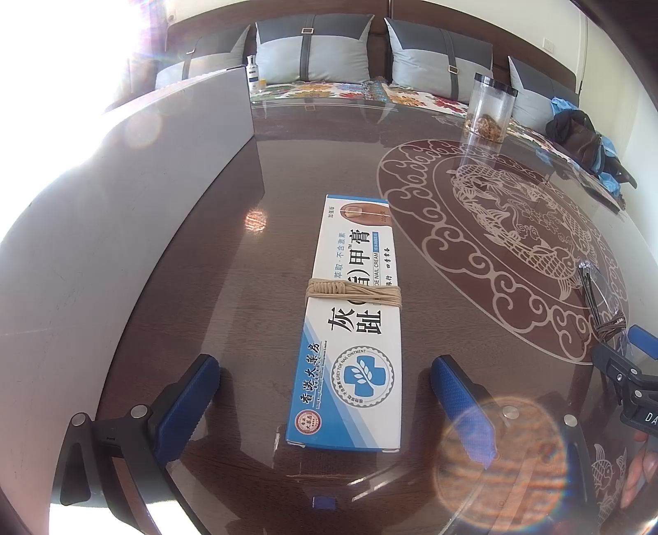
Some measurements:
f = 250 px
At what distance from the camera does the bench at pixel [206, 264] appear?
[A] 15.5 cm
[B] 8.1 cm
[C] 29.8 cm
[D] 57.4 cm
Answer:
A
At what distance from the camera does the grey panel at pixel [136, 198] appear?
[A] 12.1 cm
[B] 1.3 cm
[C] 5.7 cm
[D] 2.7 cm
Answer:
A
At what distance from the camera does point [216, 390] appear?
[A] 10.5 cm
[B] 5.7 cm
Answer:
A
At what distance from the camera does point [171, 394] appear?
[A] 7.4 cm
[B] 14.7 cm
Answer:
A
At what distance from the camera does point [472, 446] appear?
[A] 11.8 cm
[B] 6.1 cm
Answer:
B
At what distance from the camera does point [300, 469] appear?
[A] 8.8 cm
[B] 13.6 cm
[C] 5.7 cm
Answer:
A
